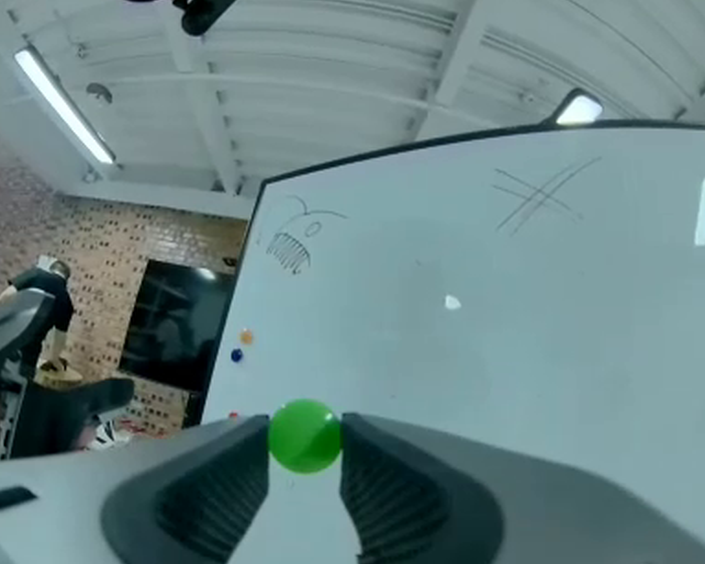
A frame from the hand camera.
Say the depth of the point at (380, 337).
1. 17 inches
2. 9 inches
Answer: 1
In this picture, how far from the camera is the green magnet at (307, 436)?
1. 2 inches
2. 4 inches
Answer: 2
what is distance of the point at (467, 359) to the camera
1. 26 inches
2. 14 inches
Answer: 2
